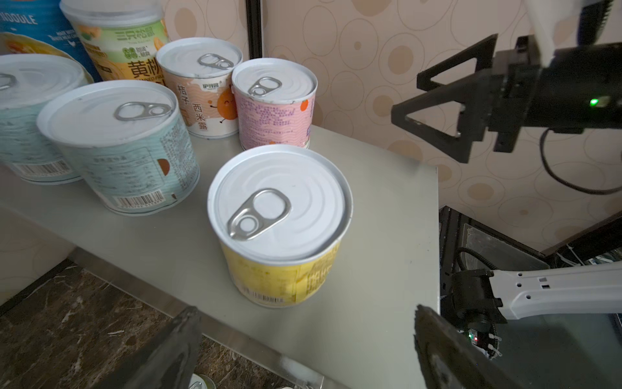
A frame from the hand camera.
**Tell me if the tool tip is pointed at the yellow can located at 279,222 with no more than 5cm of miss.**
yes

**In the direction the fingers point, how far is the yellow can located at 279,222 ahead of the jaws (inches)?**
1.1

